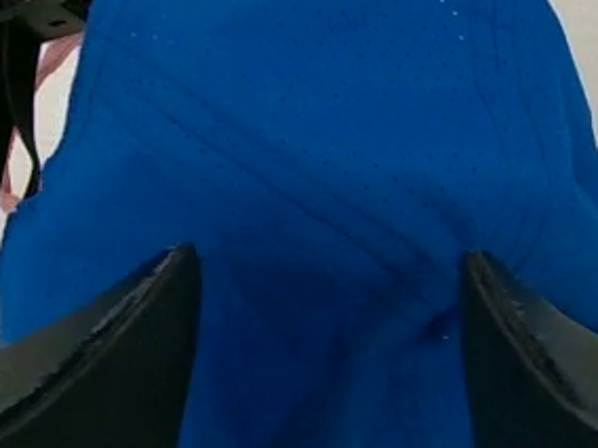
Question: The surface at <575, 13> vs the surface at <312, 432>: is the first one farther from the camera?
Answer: Yes.

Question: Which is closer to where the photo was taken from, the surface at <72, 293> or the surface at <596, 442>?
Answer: The surface at <596, 442>.

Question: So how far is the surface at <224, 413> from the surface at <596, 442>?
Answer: ~125 mm.

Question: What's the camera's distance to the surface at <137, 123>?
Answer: ~166 mm.

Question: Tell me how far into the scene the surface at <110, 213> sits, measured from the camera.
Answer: ~170 mm.

